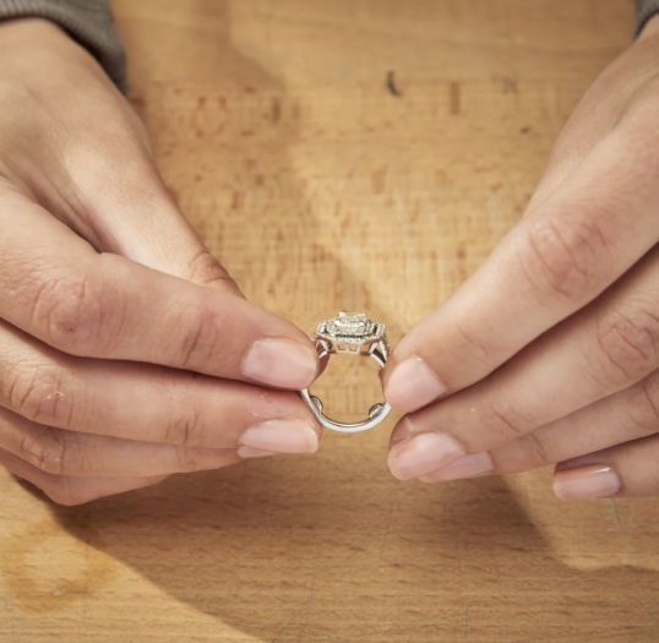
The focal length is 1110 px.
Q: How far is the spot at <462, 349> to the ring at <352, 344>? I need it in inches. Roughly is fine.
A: ~1 in
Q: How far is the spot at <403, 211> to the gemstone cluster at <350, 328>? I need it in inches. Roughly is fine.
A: ~3 in
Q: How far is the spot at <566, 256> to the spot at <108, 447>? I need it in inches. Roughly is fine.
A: ~4 in
